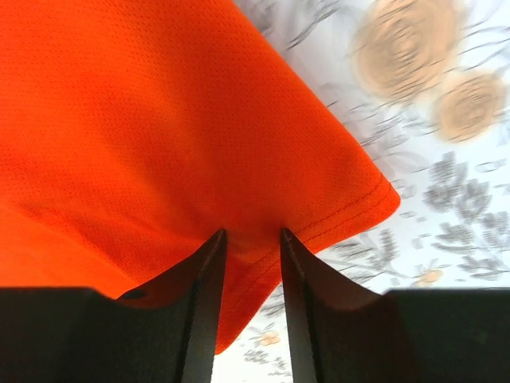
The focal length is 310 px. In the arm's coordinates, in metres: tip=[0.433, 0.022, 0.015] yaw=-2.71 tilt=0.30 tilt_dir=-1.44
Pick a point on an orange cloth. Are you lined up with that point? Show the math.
Orange cloth: at (158, 128)
Spot straight below the gripper: (252, 235)
Error right in the image ≈ -0.034 m
Error up in the image ≈ 0.054 m
Image right, in the arm's axes = (cos(yaw), sin(yaw)) = (cos(-2.71), sin(-2.71)) = (-0.908, -0.418)
Image up, in the arm's axes = (-sin(yaw), cos(yaw)) = (0.418, -0.908)
Move = error right · image right + error up · image up = -0.034 · (-0.908, -0.418) + 0.054 · (0.418, -0.908) = (0.053, -0.035) m
Target = tip + move = (0.433, 0.022) + (0.053, -0.035) = (0.486, -0.013) m
Distance to move = √(0.053² + (-0.035)²) = 0.064 m
Lined up (within 0.02 m)? 0.064 ≥ 0.02, so no
